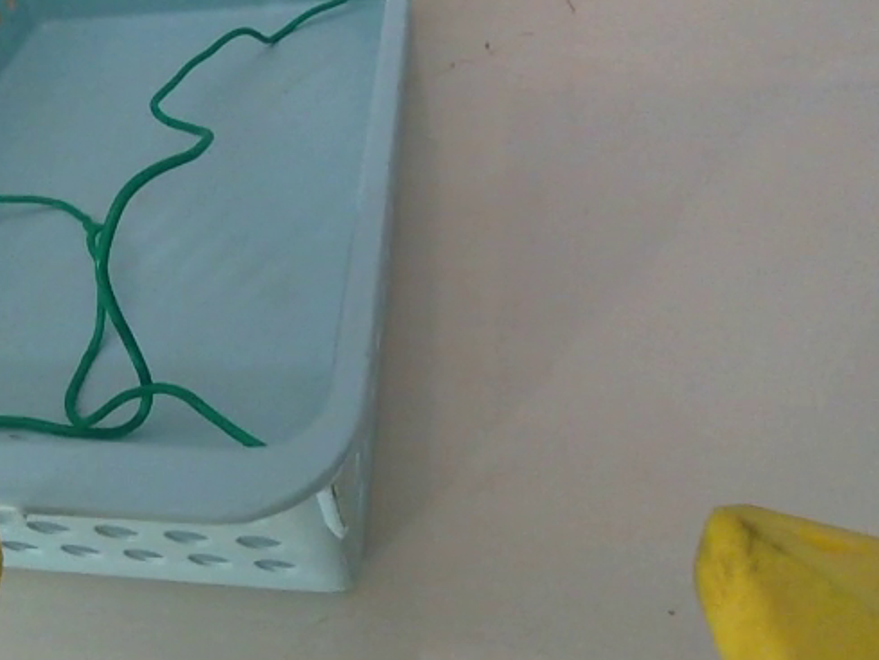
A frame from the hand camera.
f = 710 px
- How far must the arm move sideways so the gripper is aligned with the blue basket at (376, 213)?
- 5 mm to the right
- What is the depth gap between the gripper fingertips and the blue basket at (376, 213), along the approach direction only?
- roughly 50 mm
